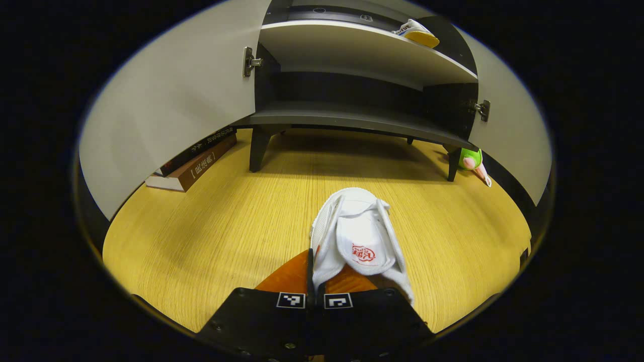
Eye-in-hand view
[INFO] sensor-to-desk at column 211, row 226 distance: 181 mm
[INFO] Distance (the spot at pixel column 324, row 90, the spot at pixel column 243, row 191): 391 mm
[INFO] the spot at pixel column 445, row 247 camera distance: 158 mm
